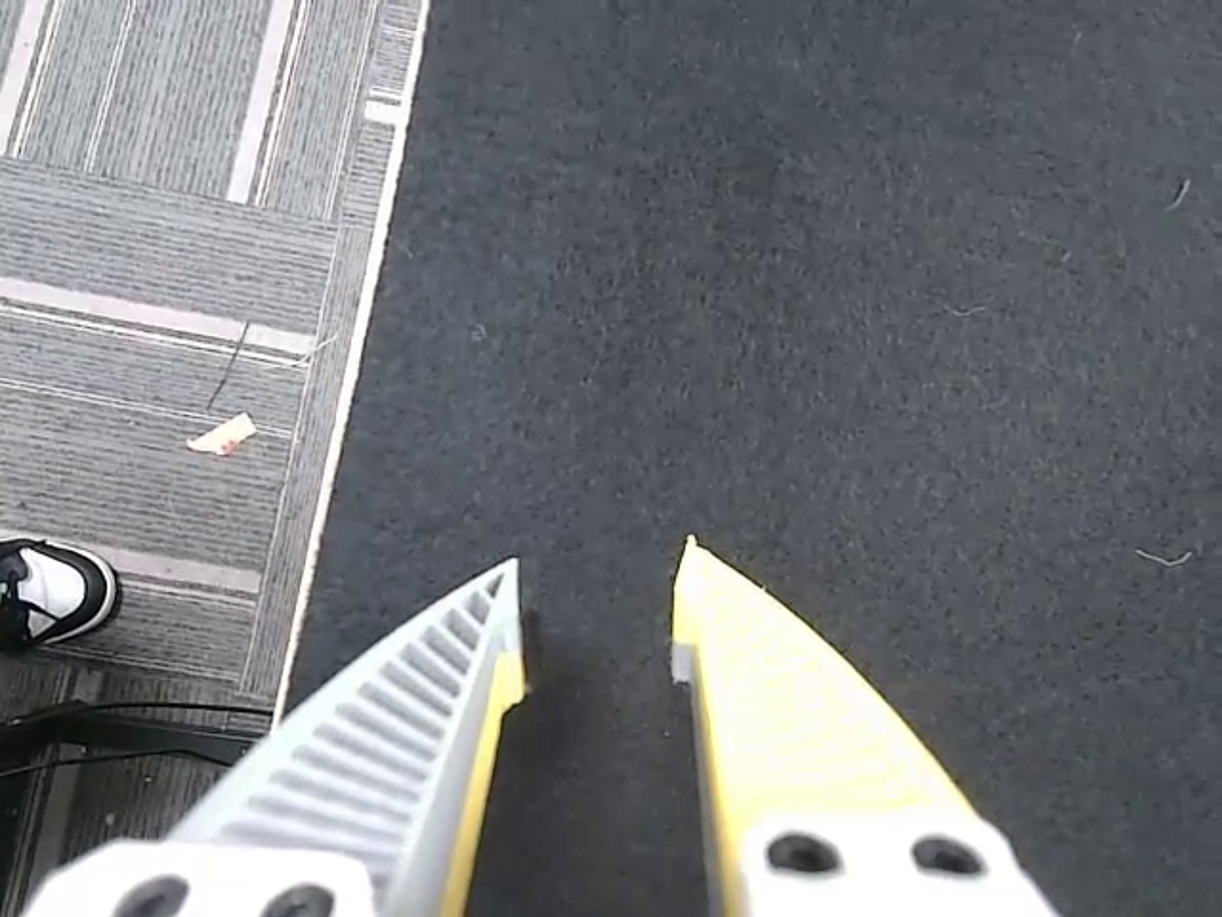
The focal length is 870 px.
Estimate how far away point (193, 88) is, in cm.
92.0
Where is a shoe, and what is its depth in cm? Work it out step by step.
Pixel: (48, 591)
Endpoints: (61, 543), (61, 642)
Size in the image = 642 − 543 = 99 px
Physical size ≈ 9.2 cm
Distance from the camera = focal length × physical size ÷ size in the image = 870 × 9.2 ÷ 99 = 80.8 cm
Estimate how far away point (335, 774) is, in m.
0.088
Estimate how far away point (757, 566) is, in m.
0.162
